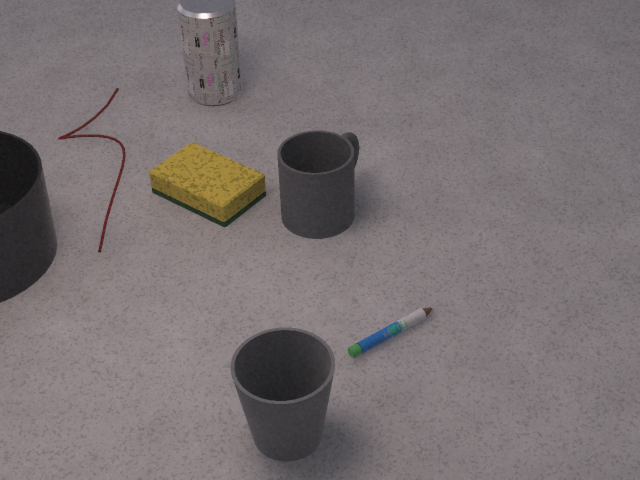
* **distance between the spot at pixel 138,231 and the sponge at 208,184 (cm):** 8.6
* **distance between the can at 210,50 and the mug at 317,193 (cm):** 27.6
* **distance between the spot at pixel 212,103 and the pen at 388,332 (cm):** 43.4
